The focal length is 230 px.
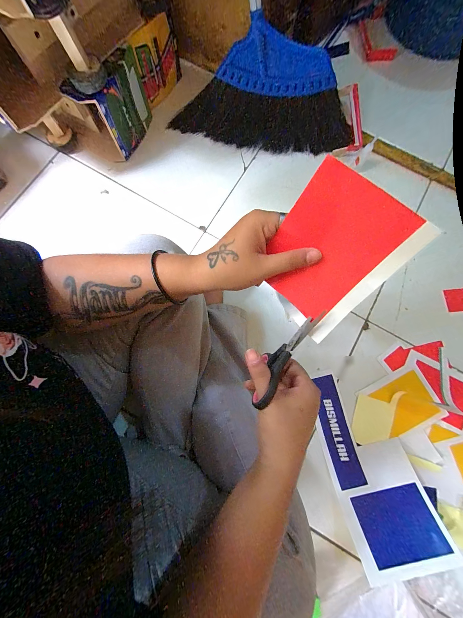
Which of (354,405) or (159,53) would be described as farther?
(159,53)

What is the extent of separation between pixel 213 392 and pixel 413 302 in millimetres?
469

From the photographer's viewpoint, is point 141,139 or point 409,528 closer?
point 409,528

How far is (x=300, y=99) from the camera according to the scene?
1.759ft

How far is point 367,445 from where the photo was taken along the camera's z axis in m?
0.45

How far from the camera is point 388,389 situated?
0.47 meters

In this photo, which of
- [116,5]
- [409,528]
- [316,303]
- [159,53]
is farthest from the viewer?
[159,53]

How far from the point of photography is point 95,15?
1.361ft

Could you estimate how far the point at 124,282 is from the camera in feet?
0.78

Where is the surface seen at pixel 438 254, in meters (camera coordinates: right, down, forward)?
(0.471, -0.125, 0.528)

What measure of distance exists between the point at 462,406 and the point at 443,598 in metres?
0.32

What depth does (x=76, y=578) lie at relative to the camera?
0.24 m

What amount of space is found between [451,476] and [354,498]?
18.9 centimetres

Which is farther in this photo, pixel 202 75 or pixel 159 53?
pixel 202 75

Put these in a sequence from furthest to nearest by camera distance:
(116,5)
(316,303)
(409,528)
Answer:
(116,5) > (409,528) > (316,303)

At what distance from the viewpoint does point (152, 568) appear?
0.25m

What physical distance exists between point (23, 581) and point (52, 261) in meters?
0.33

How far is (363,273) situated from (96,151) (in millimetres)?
659

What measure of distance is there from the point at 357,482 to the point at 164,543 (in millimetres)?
349

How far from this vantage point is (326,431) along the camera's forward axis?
457 millimetres

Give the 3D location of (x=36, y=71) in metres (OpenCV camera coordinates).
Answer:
(-0.326, -0.398, 0.389)

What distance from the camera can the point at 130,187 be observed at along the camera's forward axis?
0.55 meters

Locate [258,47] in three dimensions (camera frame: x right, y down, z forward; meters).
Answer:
(0.055, -0.520, 0.463)
